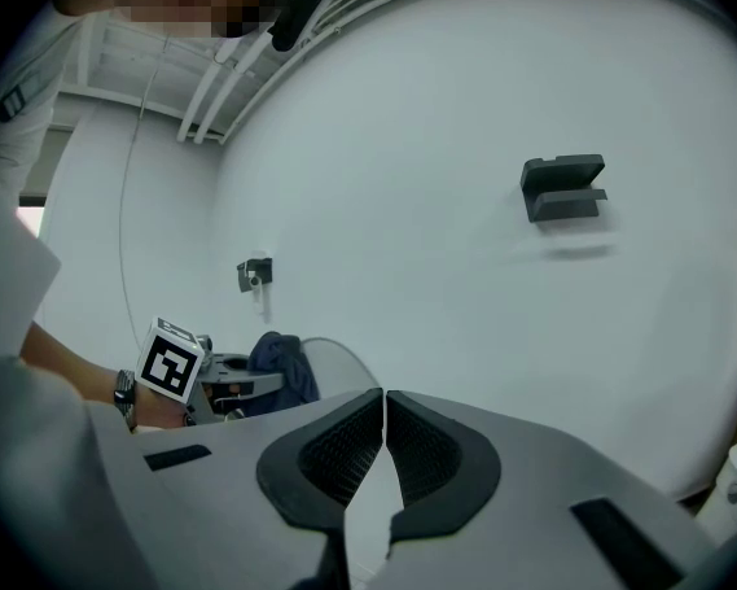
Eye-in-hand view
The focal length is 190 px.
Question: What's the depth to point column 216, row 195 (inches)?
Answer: Roughly 55.3 inches.

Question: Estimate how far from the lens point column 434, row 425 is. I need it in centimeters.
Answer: Roughly 6.9 centimeters.

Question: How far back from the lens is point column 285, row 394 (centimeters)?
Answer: Roughly 26.5 centimeters.

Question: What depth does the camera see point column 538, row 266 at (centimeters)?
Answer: Roughly 32.1 centimeters.

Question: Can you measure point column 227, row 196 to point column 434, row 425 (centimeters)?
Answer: Roughly 178.5 centimeters.

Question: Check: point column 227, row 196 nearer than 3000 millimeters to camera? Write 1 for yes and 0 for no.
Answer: 1

